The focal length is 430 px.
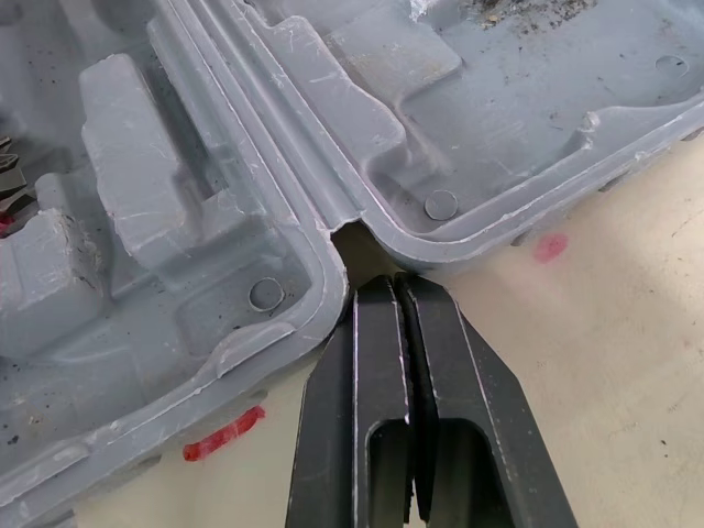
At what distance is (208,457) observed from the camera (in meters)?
0.096

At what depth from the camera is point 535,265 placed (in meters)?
0.104

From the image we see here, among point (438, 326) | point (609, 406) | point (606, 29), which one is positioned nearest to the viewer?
point (438, 326)

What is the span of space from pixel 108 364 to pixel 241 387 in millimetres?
48

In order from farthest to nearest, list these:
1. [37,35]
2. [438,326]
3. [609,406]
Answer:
[37,35], [609,406], [438,326]

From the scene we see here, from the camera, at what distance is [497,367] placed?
66mm

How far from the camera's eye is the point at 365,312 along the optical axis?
79 mm

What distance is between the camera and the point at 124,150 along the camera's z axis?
112 mm

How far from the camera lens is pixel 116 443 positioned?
75 mm

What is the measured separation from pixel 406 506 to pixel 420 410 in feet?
0.048

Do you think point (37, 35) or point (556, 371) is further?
point (37, 35)

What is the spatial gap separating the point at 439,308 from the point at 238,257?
2.06 inches

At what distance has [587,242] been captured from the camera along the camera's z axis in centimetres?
10.5

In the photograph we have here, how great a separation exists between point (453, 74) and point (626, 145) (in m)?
0.048

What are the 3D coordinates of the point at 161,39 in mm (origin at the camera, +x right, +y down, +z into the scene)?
(-56, -65, 124)

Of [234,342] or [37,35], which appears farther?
[37,35]

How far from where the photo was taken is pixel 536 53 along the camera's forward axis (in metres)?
0.114

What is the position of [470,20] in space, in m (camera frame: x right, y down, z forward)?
(0.033, -0.069, 0.121)

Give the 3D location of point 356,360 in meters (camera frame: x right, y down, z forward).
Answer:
(0.000, 0.015, 0.066)

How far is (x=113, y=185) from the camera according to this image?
109mm

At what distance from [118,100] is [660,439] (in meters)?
0.156

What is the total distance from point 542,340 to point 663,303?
2.9 centimetres
